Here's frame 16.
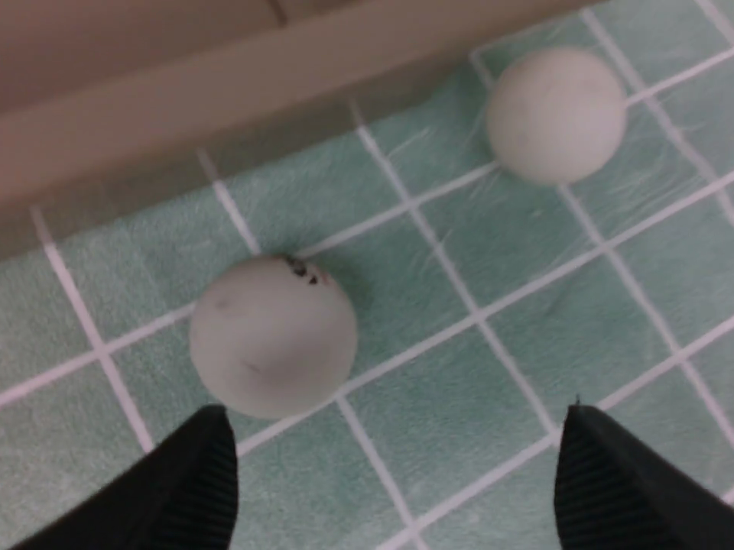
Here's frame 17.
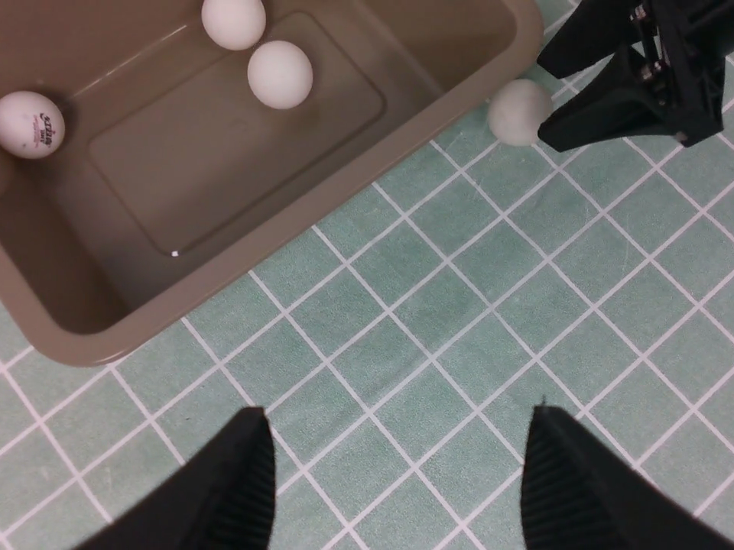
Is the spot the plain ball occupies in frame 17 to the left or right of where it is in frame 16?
left
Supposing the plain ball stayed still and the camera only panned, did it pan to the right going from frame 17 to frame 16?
no
